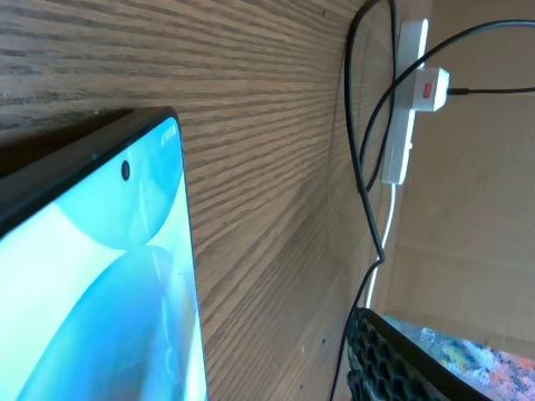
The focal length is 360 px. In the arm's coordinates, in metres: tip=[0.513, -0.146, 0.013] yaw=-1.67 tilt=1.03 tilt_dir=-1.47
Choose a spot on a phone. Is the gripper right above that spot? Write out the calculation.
Phone: at (32, 306)
Going straight down, the gripper lands at: (151, 301)
Gap right in the image ≈ -0.047 m
Gap up in the image ≈ 0.032 m
Image right, in the arm's axes = (cos(yaw), sin(yaw)) = (cos(-1.67), sin(-1.67)) = (-0.099, -0.995)
Image up, in the arm's axes = (-sin(yaw), cos(yaw)) = (0.995, -0.099)
Move = gap right × image right + gap up × image up = -0.047 × (-0.099, -0.995) + 0.032 × (0.995, -0.099) = (0.036, 0.044) m
New position = tip + move = (0.513, -0.146) + (0.036, 0.044) = (0.549, -0.102) m
Length of the move = √(0.036² + 0.044²) = 0.057 m
Lined up (within 0.02 m)? 0.057 ≥ 0.02, so no
